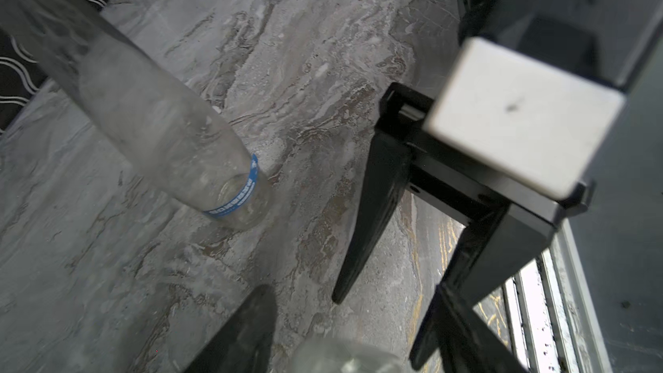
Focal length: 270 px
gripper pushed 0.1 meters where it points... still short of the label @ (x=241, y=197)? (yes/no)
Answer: Yes.
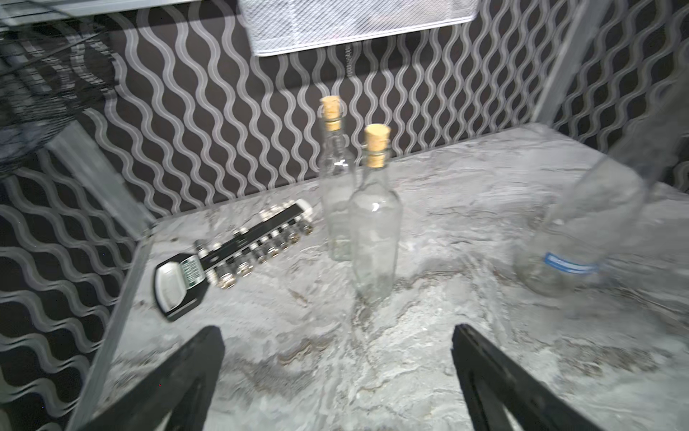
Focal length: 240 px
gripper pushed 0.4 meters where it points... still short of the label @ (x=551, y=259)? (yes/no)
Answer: No.
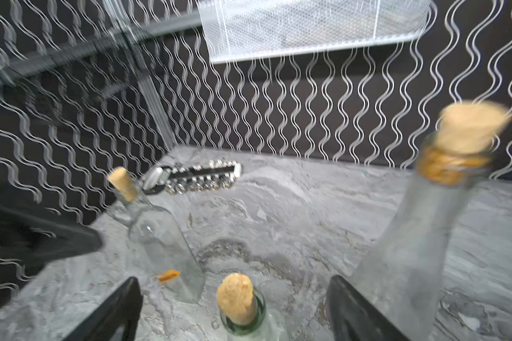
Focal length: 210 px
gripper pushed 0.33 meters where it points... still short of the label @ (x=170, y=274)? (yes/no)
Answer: No.
